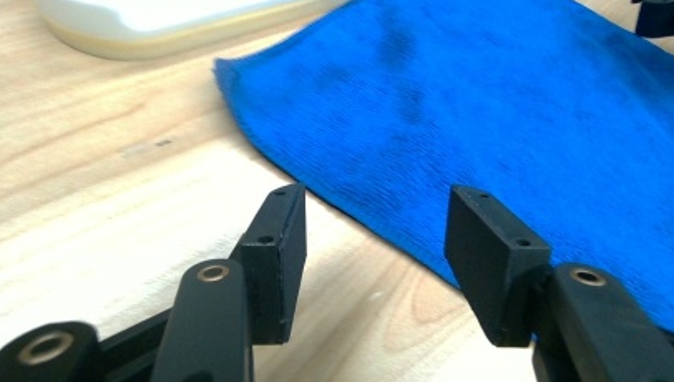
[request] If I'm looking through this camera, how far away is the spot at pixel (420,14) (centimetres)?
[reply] 22.2 centimetres
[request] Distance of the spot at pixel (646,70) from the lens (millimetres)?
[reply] 268 millimetres
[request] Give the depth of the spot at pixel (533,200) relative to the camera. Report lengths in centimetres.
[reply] 17.0 centimetres
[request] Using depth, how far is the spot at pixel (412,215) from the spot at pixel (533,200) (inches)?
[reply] 2.6 inches
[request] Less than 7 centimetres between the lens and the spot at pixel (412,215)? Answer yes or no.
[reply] no
